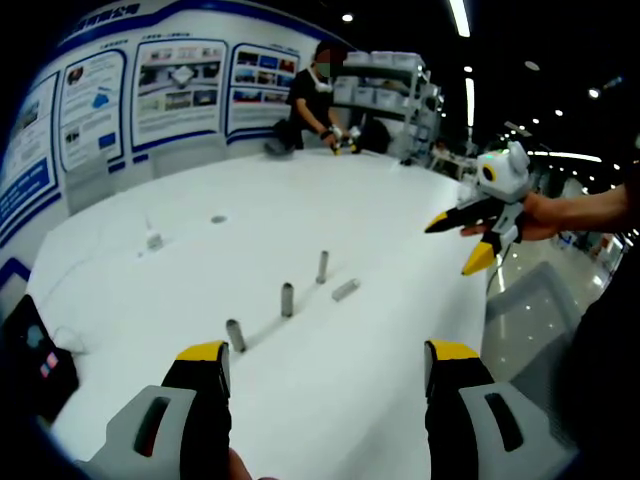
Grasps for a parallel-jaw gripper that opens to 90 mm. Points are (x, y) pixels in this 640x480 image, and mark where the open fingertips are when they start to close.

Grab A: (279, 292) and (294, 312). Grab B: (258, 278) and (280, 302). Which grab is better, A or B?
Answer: A

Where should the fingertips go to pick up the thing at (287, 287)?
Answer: [[277, 293], [297, 311]]

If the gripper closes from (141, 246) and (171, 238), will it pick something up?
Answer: Yes

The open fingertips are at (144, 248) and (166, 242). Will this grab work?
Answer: Yes

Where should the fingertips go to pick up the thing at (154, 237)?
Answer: [[141, 247], [171, 239]]

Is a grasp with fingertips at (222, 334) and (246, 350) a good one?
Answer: Yes

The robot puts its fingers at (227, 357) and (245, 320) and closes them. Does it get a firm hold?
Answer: Yes

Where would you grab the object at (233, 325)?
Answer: [[222, 343], [251, 333]]

